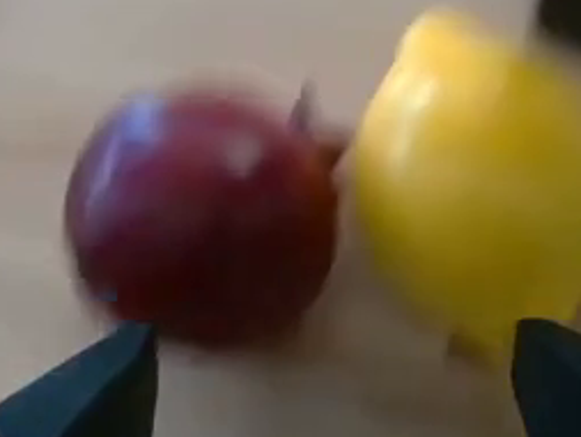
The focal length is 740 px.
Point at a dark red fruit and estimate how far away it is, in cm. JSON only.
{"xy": [200, 196], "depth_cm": 11.8}
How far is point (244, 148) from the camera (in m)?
0.12
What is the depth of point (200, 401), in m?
0.15
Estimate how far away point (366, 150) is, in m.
0.12
